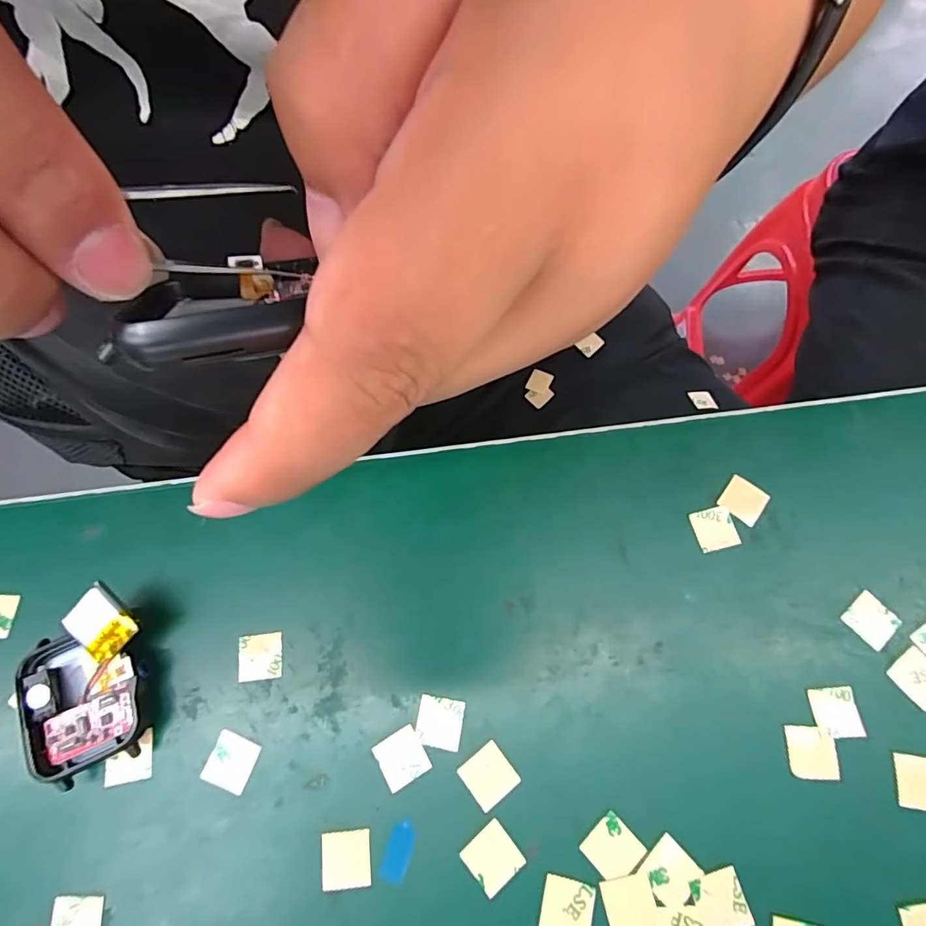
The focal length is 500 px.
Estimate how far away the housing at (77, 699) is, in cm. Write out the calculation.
Opposite edges: (70, 609), (69, 790)
Real size ≈ 6.1 cm
Apparent size = √((70 - 69)² + (790 - 609)²) = 181 px
Distance = focal length × real size / apparent size = 500 × 6.1 / 181 = 16.9 cm
